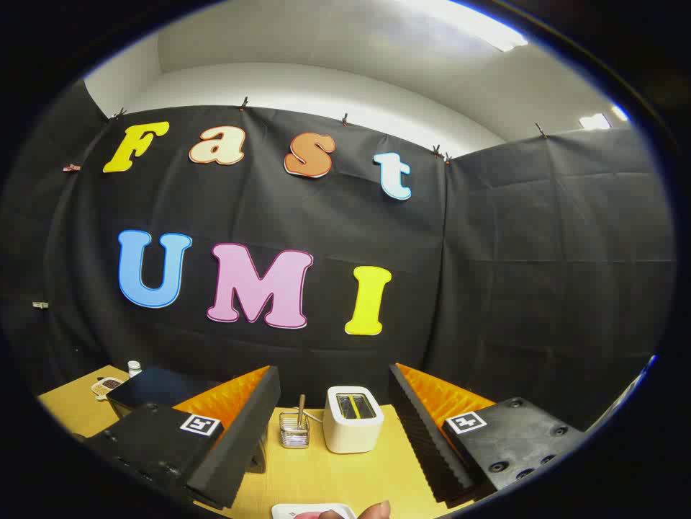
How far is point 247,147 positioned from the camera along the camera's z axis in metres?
0.828

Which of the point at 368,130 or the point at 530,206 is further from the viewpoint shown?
the point at 368,130

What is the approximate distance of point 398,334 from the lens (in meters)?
0.939

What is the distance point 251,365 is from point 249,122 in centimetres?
117.8

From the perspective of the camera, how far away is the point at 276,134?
87.2 cm

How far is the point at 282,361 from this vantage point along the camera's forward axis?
2.545 feet

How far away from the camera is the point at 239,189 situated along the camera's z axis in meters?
0.806

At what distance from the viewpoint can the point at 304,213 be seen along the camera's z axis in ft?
2.872

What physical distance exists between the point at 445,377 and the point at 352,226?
2.882ft

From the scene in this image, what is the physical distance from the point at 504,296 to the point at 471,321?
19.4 centimetres

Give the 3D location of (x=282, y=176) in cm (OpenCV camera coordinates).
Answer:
(-24.7, -38.3, 86.6)

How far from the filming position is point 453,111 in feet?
4.415

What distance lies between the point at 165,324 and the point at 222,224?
487 millimetres

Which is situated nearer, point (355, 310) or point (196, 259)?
point (196, 259)

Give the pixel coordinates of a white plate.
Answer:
(309,510)

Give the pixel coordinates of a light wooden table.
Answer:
[338, 476]

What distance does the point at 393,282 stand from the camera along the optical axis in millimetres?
958

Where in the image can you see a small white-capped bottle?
[134, 367]

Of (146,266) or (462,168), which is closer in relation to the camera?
(146,266)

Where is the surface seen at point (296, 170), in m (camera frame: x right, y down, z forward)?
(-0.194, -0.417, 0.885)
